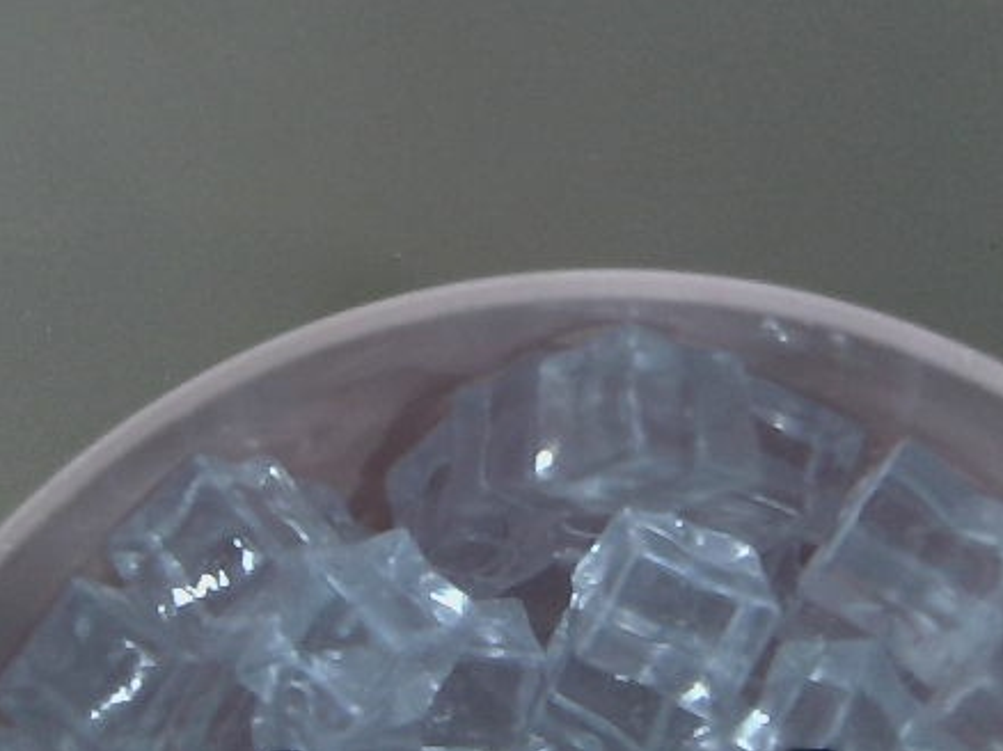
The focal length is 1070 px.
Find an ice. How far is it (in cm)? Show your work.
Location: (923, 564)
Opposite edges: (879, 637), (974, 491)
Size in pixels = sqrt((974 - 879)**2 + (637 - 491)**2) = 174 px
True size ~ 2.6 cm
Distance = focal length * true size / size in pixels = 1070 * 2.6 / 174 = 16.0 cm
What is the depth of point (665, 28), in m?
0.23
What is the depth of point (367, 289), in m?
0.23
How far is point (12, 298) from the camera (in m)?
0.23
